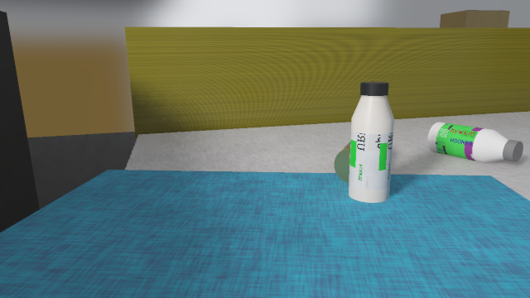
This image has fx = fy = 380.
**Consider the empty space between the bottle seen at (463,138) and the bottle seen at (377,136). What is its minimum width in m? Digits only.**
0.20

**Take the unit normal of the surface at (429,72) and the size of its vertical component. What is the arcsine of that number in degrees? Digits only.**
0

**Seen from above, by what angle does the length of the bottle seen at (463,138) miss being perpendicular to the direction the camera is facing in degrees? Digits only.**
57

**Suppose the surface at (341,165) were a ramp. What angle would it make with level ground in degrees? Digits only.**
90

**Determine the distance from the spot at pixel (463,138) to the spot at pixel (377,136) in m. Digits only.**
0.24

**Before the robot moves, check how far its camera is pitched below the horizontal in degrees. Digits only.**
14

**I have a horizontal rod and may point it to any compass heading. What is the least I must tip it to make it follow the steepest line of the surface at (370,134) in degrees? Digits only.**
89

